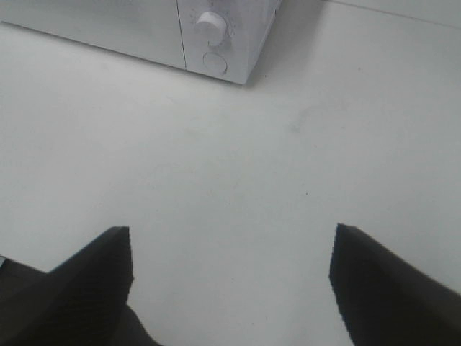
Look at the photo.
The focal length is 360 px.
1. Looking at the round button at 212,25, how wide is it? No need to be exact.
About 39 millimeters
